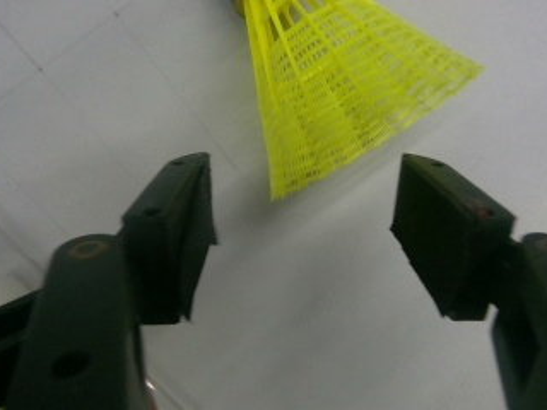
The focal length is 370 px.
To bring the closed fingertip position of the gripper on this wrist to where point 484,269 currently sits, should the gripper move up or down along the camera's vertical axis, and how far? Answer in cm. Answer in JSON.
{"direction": "down", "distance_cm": 1.8}

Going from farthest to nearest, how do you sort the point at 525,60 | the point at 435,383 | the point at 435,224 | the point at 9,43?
the point at 435,383 → the point at 525,60 → the point at 9,43 → the point at 435,224

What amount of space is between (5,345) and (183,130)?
0.081 metres

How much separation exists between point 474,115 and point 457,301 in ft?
0.300

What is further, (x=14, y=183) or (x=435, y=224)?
(x=14, y=183)

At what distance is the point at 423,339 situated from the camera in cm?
15.5

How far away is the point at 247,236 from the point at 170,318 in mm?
60

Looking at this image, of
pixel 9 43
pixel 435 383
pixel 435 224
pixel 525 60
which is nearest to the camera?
pixel 435 224

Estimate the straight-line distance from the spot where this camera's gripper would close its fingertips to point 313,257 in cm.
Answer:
4.3

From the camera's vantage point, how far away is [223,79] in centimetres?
12.6

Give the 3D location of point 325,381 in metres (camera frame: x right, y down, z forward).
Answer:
(0.022, 0.073, 0.152)

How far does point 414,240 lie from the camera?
0.098 metres

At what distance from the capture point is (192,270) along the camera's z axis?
8.7 centimetres

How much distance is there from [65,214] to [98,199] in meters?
0.012

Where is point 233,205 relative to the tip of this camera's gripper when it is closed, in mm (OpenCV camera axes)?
(-23, 5, 27)

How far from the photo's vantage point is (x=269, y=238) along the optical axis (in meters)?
0.138

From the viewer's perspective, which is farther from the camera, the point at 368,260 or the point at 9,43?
the point at 368,260

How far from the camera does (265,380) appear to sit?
0.487ft

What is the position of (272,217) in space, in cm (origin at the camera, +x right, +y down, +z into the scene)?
(0.0, 0.5, 13.7)

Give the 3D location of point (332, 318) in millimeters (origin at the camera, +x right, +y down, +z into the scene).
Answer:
(24, 46, 148)

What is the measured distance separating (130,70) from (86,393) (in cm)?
10.3

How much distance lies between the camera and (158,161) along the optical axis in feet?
0.420

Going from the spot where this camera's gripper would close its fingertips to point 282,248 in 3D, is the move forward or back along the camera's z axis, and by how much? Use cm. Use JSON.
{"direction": "forward", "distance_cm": 3.2}

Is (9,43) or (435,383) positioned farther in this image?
(435,383)

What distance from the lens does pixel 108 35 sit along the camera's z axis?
4.69 inches

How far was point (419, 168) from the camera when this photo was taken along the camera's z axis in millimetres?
96

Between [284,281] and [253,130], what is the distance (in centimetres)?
5.7
